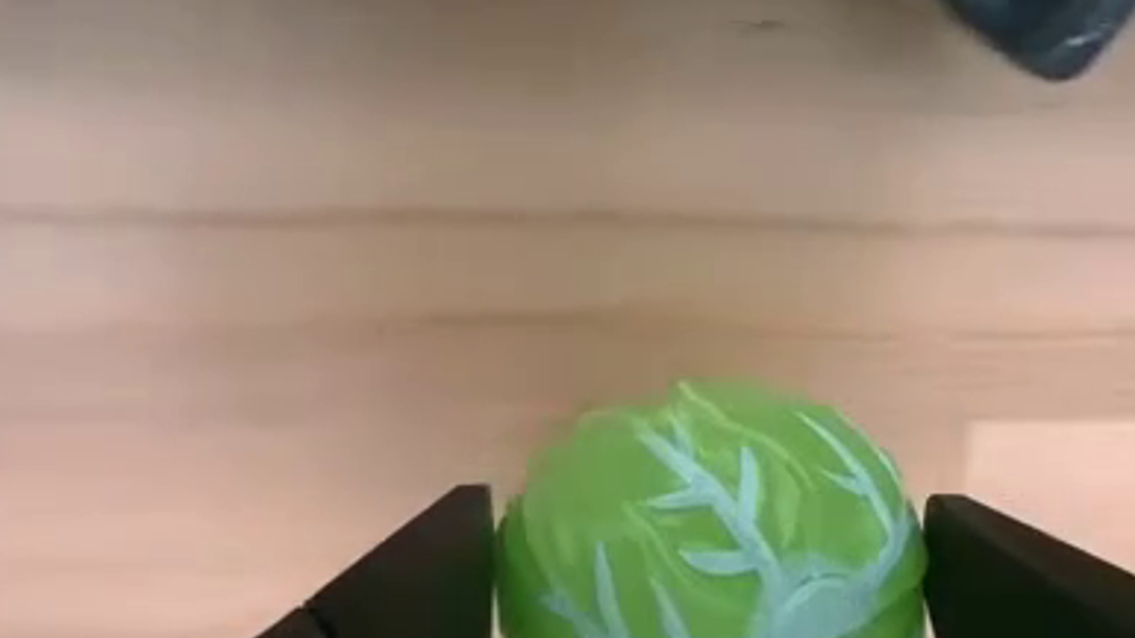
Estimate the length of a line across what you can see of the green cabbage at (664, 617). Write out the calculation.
True size ≈ 4.4 cm
Opposite edges: (501, 617), (924, 617)
Apparent size = 924 - 501 = 423 px
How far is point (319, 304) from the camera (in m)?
0.14
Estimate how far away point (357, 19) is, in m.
0.13
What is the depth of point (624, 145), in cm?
13.7
